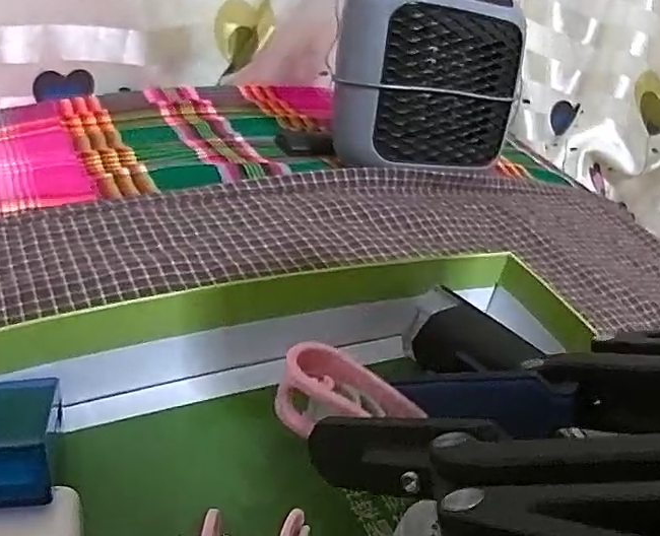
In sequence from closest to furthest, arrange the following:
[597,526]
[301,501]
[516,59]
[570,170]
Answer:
[597,526]
[301,501]
[516,59]
[570,170]

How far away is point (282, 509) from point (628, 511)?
4.07 inches

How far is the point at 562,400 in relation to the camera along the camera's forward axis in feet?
0.469

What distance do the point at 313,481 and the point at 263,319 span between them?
5.5 centimetres

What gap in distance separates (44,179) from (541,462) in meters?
0.297

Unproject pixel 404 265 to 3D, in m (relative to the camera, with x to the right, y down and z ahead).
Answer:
(0.026, -0.001, 0.217)

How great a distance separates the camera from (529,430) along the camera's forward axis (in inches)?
5.81

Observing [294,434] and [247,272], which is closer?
[294,434]

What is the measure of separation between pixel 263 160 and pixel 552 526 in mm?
317

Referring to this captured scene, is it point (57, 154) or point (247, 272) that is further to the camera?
point (57, 154)

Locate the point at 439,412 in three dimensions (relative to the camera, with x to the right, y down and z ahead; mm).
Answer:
(30, 38, 163)

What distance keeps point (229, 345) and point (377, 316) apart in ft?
0.182

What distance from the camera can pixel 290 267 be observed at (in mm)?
270

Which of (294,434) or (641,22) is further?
(641,22)

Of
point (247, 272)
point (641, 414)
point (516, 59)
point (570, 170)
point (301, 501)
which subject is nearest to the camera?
point (641, 414)

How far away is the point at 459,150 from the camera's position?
374 millimetres

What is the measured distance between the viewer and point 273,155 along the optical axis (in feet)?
1.262

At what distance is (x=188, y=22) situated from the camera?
447mm

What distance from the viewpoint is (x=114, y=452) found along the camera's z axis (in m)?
0.164

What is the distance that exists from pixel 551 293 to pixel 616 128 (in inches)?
22.03

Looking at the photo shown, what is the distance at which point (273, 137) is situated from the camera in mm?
411

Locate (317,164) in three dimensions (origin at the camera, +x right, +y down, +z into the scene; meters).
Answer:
(-0.006, -0.063, 0.380)

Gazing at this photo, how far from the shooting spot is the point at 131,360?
0.593ft
